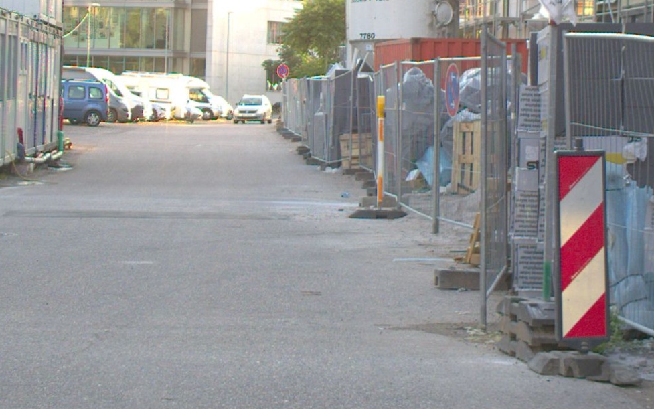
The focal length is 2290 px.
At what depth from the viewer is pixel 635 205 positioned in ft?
48.7

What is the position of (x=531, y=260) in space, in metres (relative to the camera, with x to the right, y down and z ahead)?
(1.60, 0.43, 18.05)

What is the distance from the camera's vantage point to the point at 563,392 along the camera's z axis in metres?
12.5

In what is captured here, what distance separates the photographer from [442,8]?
5061 cm

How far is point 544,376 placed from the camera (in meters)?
13.2

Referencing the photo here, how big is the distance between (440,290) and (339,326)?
311 cm

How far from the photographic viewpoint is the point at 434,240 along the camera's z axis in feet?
83.1

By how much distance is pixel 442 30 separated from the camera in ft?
166

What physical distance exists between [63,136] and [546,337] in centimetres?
3815

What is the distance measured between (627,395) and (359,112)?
37.3 metres

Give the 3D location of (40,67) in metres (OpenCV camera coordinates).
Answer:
(-5.55, -2.63, 44.23)

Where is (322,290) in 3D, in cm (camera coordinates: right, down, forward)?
(-3, 69, 1863)

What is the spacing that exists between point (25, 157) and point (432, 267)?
21550 mm

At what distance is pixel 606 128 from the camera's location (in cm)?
1639

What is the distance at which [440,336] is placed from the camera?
15.2 metres

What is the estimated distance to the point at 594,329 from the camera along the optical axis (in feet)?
41.9
